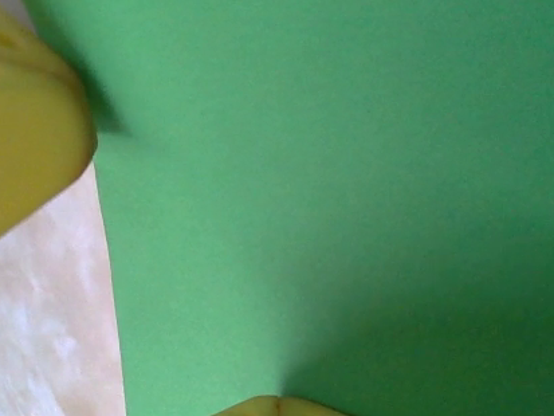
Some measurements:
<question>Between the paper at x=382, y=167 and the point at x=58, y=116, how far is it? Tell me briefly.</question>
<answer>Just about 4.6cm.</answer>
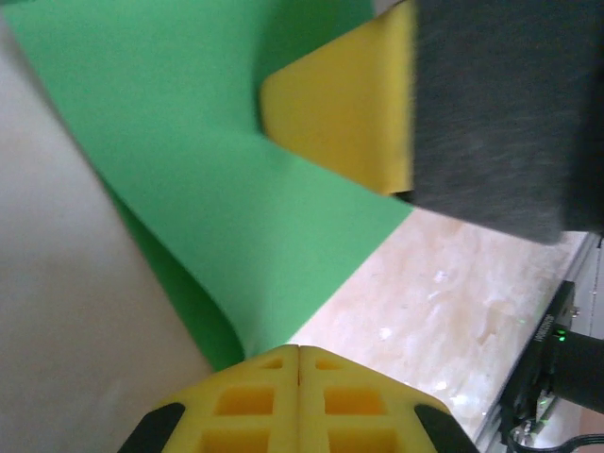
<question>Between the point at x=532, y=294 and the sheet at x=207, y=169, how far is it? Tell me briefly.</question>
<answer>Just about 32.8cm.</answer>
